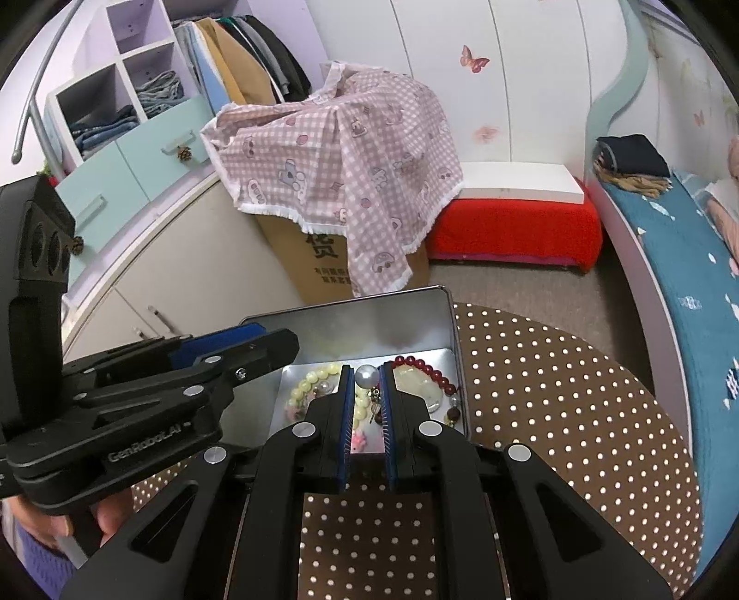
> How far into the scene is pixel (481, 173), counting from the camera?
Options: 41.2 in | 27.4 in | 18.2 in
41.2 in
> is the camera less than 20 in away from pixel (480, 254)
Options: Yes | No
No
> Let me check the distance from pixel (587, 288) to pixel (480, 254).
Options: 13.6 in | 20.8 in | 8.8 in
20.8 in
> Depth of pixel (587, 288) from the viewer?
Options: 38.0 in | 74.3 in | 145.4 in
38.0 in
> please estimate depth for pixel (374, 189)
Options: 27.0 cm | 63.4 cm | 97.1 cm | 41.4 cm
63.4 cm
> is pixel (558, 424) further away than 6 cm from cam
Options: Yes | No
Yes
